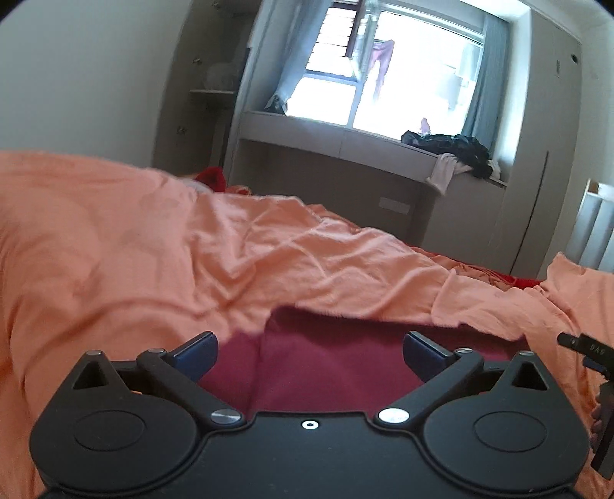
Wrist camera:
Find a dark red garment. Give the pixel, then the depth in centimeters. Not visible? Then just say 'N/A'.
(330, 365), 26 cm
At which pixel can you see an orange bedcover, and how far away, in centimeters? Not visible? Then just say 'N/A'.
(154, 246), 41 cm
